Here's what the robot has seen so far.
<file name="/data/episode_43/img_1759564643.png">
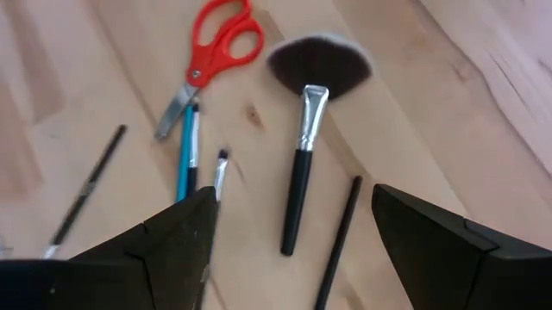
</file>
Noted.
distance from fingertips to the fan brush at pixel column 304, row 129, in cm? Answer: 9.3 cm
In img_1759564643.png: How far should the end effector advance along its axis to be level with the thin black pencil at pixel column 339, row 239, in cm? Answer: 6.2 cm
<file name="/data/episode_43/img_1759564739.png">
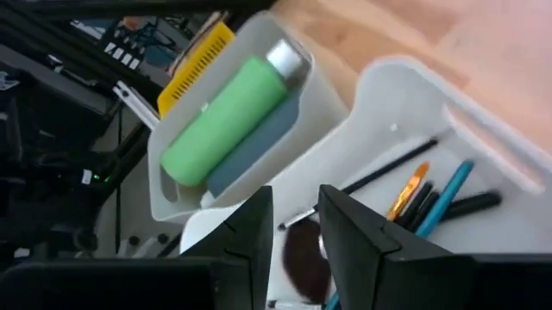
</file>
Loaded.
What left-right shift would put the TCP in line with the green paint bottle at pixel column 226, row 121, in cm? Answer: 5.3 cm to the left
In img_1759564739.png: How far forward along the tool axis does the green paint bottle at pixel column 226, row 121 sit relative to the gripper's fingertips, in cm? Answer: 15.0 cm
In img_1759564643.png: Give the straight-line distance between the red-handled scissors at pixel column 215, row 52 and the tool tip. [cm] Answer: 15.0 cm
